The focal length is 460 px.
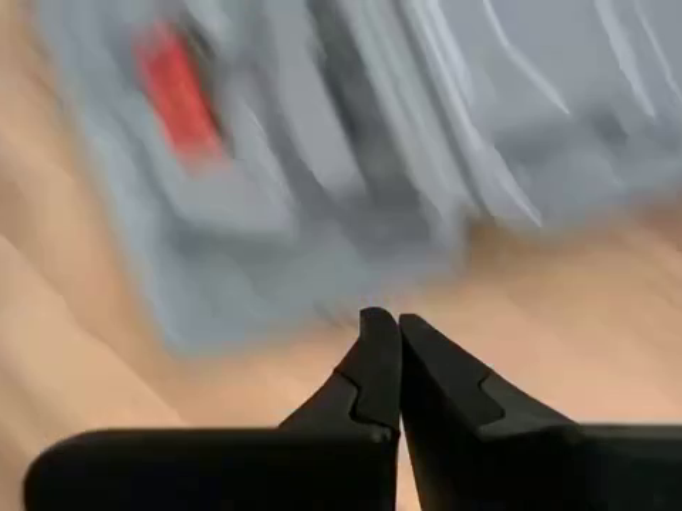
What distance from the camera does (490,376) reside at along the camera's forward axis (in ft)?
0.23

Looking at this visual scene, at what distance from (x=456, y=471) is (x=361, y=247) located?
117mm

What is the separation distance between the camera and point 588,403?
0.15 meters

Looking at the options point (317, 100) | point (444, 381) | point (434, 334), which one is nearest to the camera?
point (444, 381)

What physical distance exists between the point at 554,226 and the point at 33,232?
0.786 ft

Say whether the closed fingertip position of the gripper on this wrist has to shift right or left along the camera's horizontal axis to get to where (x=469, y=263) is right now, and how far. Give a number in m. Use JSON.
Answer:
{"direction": "right", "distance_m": 0.030}

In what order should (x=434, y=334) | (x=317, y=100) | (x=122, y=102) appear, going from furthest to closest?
(x=122, y=102), (x=317, y=100), (x=434, y=334)

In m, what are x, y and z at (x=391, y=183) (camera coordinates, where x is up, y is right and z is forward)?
(0.026, 0.018, 0.166)

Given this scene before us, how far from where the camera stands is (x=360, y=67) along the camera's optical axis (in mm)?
166

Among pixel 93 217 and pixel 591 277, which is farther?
pixel 93 217

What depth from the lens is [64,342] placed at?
0.23 m

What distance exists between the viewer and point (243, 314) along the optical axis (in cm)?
19.5

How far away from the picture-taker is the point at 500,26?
0.15m

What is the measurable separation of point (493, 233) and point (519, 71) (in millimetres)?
53

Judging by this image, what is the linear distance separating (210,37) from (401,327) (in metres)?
0.15

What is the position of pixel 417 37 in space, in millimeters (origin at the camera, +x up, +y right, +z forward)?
(75, 26, 158)

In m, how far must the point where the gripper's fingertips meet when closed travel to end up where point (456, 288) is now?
0.06

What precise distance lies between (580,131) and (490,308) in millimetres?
64

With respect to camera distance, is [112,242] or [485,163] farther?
[112,242]

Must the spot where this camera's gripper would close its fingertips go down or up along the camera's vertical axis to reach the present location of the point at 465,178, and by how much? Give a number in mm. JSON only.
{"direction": "up", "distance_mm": 45}

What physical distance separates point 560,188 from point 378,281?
7.0 centimetres

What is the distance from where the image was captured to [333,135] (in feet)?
0.57

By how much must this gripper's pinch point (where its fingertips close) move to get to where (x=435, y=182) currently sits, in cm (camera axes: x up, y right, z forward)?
(4.4, 1.8, 5.2)

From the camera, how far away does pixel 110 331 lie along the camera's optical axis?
8.80 inches

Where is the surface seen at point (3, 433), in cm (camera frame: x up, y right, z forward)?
(-9.8, -18.6, 25.9)

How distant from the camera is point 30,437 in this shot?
9.90 inches

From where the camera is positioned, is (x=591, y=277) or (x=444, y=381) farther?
(x=591, y=277)
